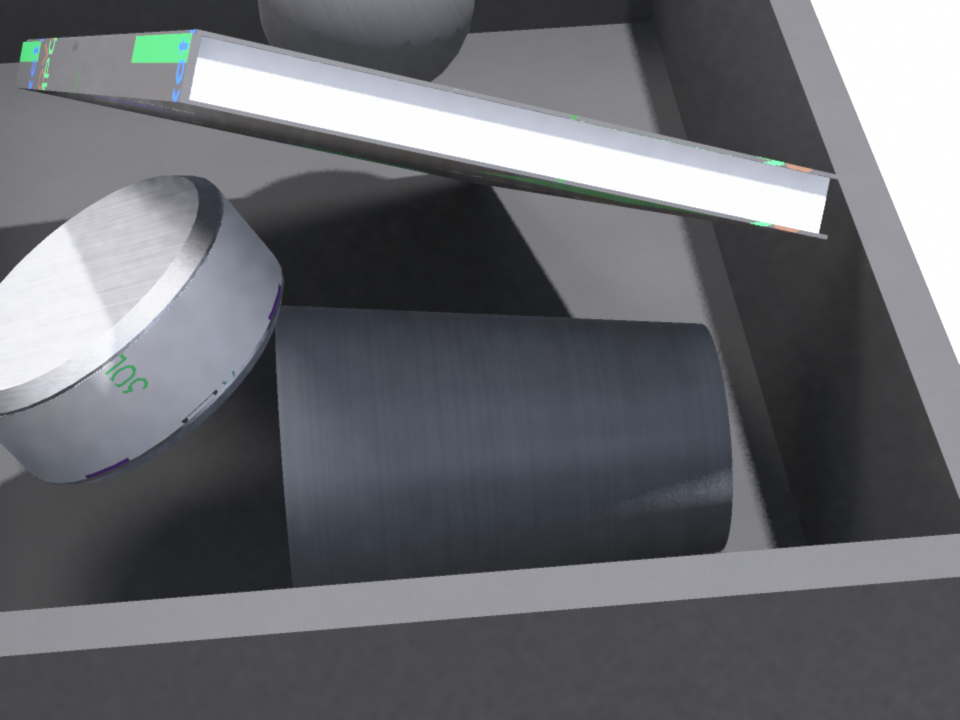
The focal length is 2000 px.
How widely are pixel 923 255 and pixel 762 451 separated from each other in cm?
11.4

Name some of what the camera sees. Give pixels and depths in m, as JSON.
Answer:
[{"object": "cup", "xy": [496, 442], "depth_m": 0.498}]

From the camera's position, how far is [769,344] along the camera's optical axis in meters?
0.600

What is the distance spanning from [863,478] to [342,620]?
16.1 centimetres

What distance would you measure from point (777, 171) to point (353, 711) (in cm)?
16.4

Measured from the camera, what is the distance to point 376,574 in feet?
1.644

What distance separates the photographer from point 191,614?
0.400 metres

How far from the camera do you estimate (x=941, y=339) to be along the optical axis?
0.458 meters

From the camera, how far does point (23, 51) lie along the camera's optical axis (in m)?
0.630

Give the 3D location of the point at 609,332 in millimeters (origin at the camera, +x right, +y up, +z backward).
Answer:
(34, 7, -522)

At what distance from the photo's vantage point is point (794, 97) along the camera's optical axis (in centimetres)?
54.3

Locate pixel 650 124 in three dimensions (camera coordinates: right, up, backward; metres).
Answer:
(0.061, 0.085, -0.720)

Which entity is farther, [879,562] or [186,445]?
[186,445]

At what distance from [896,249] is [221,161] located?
0.299 m

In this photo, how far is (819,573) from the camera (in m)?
0.406

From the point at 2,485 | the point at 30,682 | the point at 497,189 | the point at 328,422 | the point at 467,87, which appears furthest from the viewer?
the point at 467,87

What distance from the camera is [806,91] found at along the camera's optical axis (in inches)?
20.92
